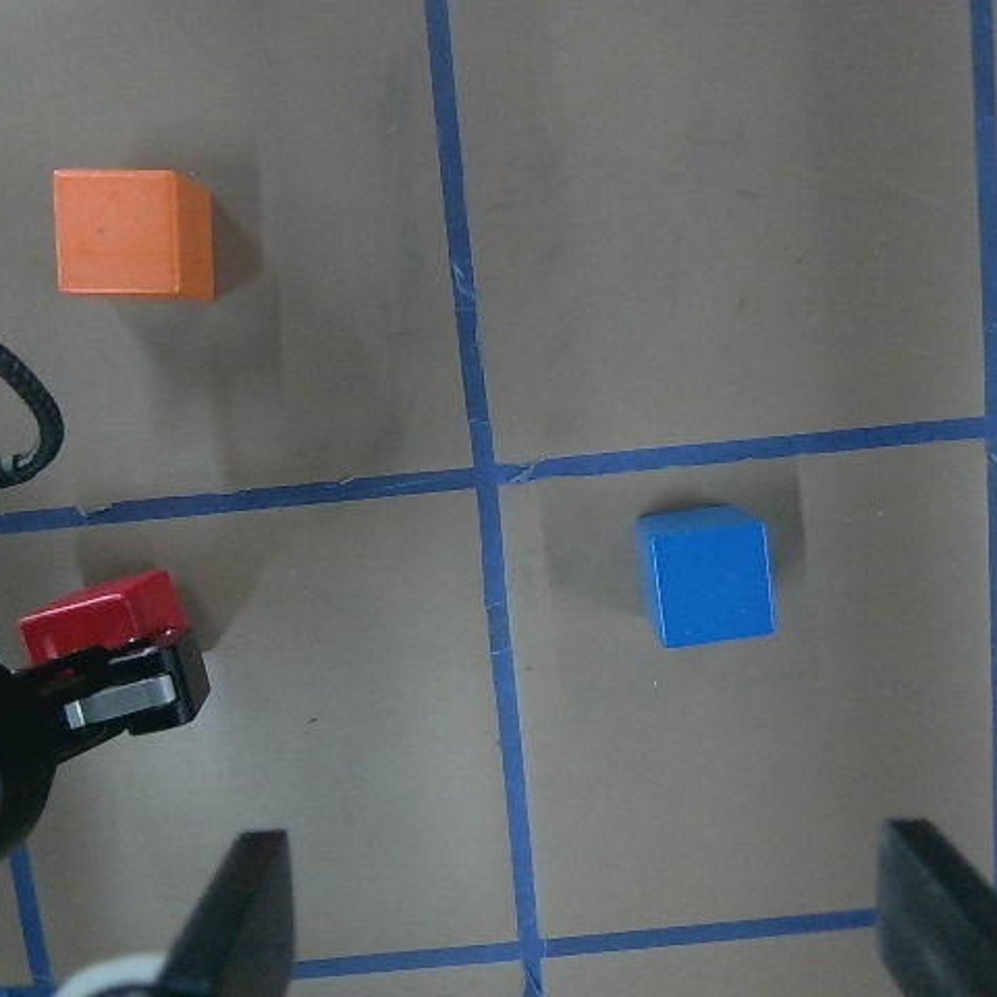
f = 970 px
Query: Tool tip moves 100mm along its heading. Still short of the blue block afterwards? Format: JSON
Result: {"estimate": true}
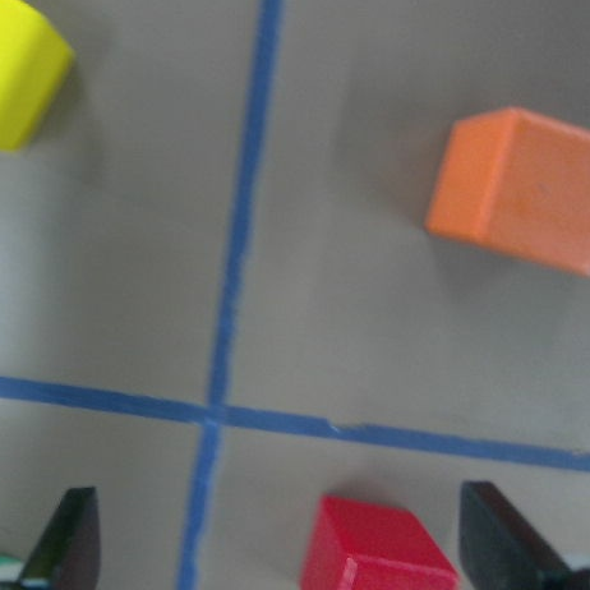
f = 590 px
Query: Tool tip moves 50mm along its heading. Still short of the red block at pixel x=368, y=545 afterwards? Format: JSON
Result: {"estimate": true}
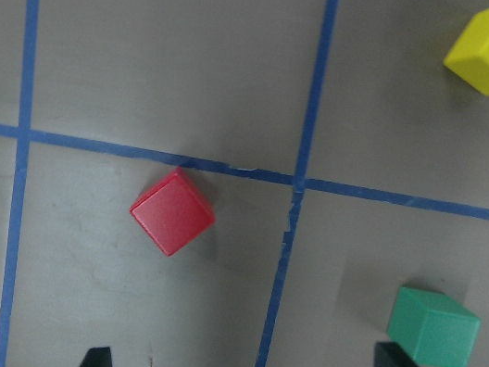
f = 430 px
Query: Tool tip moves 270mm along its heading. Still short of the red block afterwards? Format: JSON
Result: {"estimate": false}
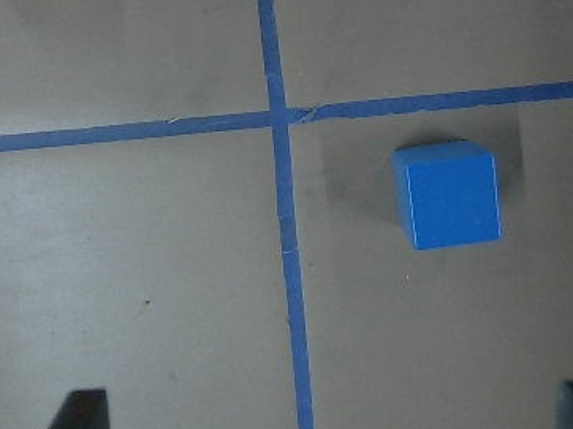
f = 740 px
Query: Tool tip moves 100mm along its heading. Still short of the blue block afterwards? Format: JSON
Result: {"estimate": true}
